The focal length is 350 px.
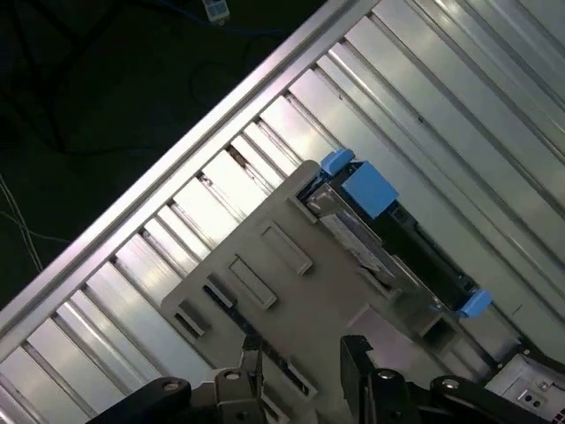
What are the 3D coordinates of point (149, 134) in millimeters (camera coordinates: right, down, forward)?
(-439, -273, 1173)

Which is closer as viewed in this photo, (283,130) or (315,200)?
(315,200)

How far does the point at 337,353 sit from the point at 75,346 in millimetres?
256

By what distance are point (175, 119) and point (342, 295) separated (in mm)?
1017

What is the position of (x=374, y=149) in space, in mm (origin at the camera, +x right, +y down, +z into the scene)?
(95, -66, 351)

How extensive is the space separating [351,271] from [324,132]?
14.1 cm

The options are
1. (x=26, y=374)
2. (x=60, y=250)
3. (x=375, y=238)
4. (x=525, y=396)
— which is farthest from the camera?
(x=60, y=250)

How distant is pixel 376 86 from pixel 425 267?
22.7cm

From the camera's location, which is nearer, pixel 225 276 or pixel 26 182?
pixel 225 276

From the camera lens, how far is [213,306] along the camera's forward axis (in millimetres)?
335

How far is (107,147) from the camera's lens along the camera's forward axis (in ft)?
3.84

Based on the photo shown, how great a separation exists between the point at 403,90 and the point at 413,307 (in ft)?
0.70

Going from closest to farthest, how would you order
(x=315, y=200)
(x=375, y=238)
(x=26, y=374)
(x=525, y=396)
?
(x=375, y=238) → (x=315, y=200) → (x=525, y=396) → (x=26, y=374)

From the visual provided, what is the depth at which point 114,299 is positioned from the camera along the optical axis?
343mm

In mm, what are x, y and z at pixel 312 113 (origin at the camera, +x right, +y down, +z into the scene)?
(32, -103, 352)

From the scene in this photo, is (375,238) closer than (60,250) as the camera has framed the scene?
Yes

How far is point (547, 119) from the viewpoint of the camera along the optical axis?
13.84 inches

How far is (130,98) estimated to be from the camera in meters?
1.17

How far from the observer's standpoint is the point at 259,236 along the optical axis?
33.7 cm

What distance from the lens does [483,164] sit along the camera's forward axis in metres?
0.35

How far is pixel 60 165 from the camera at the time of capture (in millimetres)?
1166

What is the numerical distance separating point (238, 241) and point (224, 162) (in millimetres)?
80

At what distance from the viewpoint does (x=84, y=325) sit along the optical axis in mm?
341
